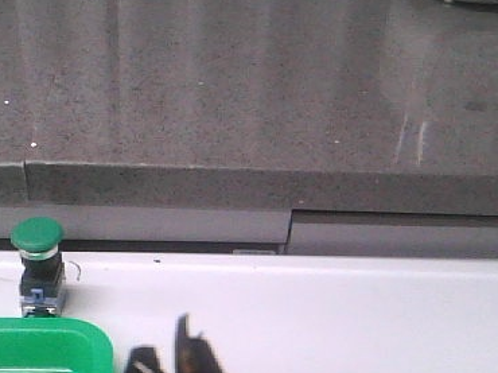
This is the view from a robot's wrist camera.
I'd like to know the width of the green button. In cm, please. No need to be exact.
~4 cm
